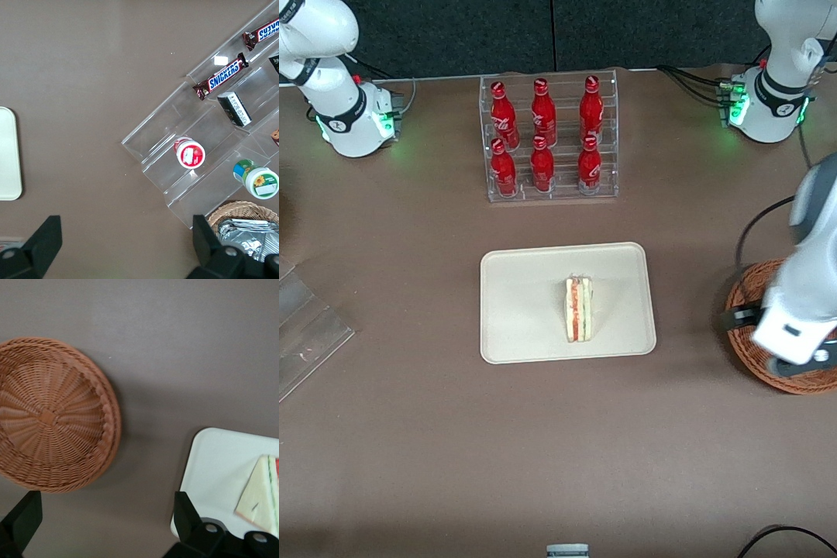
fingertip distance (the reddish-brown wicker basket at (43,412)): 33 centimetres
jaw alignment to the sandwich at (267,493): right by 27 centimetres; down by 12 centimetres
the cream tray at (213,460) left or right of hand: right
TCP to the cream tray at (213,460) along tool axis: 28 centimetres
